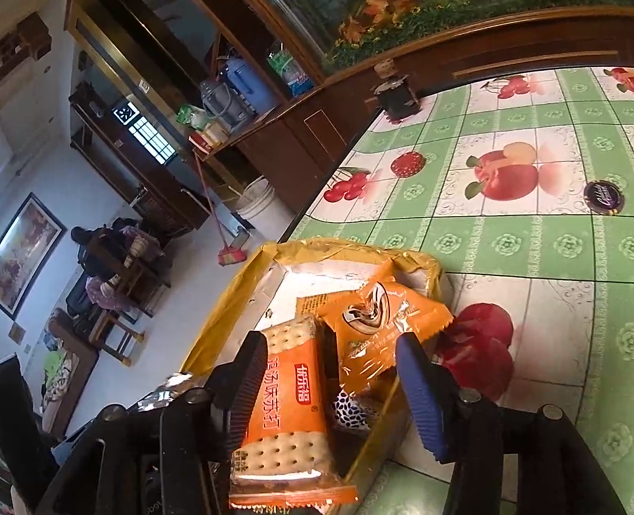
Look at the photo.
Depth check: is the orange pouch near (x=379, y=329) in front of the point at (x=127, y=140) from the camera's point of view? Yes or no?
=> Yes
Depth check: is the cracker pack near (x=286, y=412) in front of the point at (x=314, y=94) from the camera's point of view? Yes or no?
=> Yes
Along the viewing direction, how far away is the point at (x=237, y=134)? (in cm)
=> Close to 148.1 cm.
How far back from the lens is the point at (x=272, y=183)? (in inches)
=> Its depth is about 66.3 in.
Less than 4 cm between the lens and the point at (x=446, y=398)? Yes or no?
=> No
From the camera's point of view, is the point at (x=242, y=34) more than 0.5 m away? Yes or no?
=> Yes
